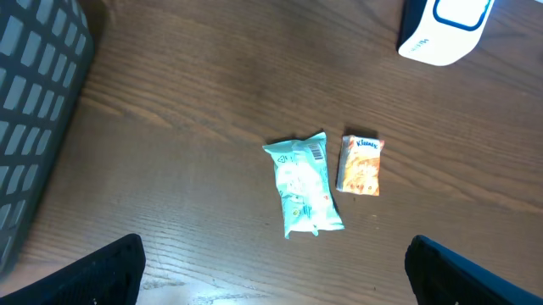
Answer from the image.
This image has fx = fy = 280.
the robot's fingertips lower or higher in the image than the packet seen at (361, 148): Lower.
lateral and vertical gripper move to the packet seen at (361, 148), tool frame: 4.3 in to the right; 3.0 in down.
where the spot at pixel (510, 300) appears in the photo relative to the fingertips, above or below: Below.
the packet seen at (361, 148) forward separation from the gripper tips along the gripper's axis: 9.6 in.
